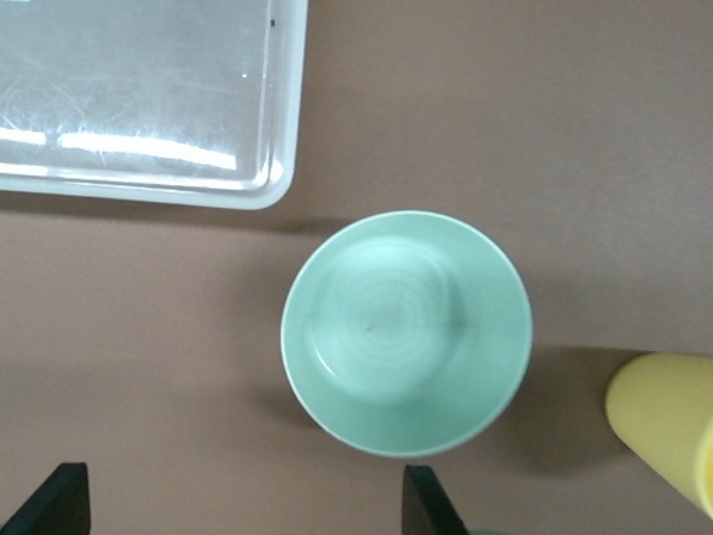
Locate the mint-green bowl with one point.
Answer:
x=407, y=333
Is a yellow cup in the frame? (Y/N)
Answer:
Y
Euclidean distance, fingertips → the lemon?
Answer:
I don't see a lemon.
